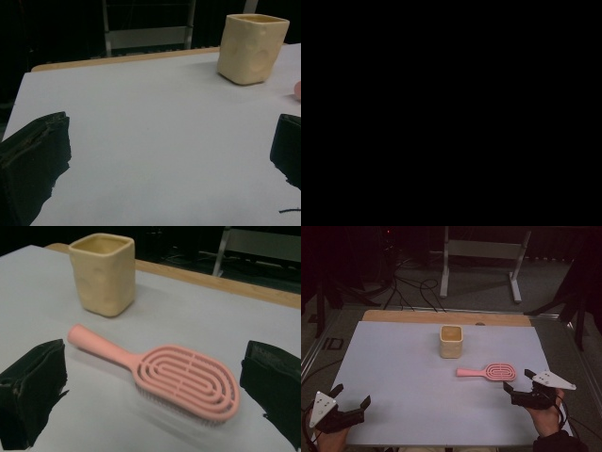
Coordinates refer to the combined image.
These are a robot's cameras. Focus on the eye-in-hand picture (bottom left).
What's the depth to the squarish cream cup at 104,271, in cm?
Approx. 28.4 centimetres.
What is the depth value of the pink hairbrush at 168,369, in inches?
Approx. 9.3 inches.
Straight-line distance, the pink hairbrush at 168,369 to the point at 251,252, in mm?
Approx. 1620 millimetres.
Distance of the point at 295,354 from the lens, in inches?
Approx. 11.9 inches.
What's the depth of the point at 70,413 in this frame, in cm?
Approx. 22.3 centimetres.
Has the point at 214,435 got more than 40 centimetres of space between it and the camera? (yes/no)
No.
